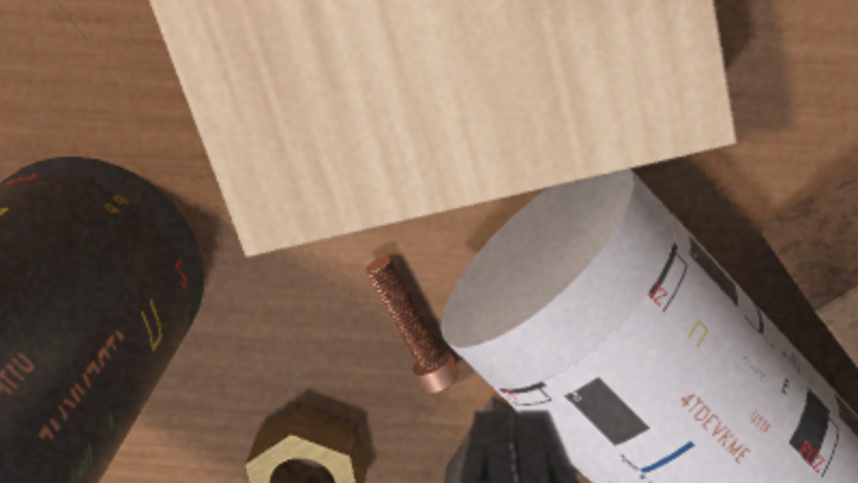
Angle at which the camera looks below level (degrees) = 65
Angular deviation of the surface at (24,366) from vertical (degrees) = 0
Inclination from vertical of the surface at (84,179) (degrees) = 0
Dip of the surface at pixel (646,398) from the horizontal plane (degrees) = 6
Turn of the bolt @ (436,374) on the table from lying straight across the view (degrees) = 64
